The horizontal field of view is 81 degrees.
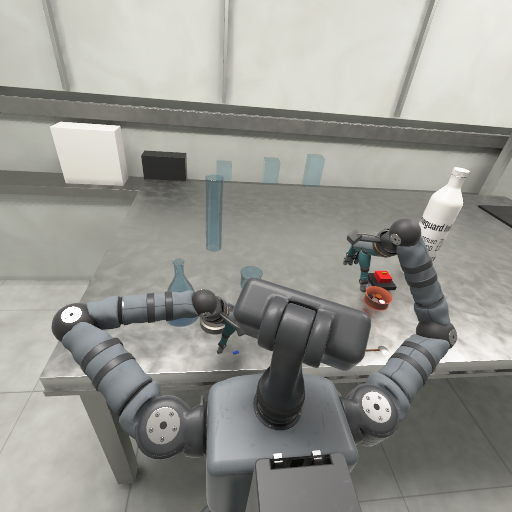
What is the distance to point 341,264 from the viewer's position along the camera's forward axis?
1.322m

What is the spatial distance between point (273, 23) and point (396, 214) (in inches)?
60.42

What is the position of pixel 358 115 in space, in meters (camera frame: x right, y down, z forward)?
(0.834, -1.143, 2.450)

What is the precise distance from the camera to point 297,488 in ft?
1.117

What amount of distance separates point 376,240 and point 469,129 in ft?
9.547

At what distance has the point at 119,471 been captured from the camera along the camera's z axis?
1.228m

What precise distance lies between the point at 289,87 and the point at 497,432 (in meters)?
2.557

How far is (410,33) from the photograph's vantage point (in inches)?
85.13

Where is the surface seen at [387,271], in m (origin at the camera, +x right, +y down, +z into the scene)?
(0.537, 0.063, 1.230)

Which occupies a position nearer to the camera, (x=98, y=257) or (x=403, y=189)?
(x=98, y=257)

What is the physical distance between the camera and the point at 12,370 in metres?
1.679

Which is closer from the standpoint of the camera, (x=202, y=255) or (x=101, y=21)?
(x=202, y=255)

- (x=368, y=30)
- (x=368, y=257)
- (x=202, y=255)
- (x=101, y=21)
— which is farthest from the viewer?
(x=368, y=30)

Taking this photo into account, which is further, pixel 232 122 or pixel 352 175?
pixel 352 175

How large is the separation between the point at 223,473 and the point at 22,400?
1.676 metres

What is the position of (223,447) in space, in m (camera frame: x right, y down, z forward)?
(-0.047, 0.280, 0.440)

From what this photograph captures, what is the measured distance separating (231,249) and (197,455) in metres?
0.921

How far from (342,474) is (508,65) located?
3245 mm

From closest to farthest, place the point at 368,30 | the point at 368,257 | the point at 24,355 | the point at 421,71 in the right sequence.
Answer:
the point at 368,257 < the point at 24,355 < the point at 368,30 < the point at 421,71

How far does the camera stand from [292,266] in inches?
50.28

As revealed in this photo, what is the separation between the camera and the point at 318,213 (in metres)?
1.726

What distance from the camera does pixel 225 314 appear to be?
0.723m

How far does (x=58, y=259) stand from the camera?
2203mm
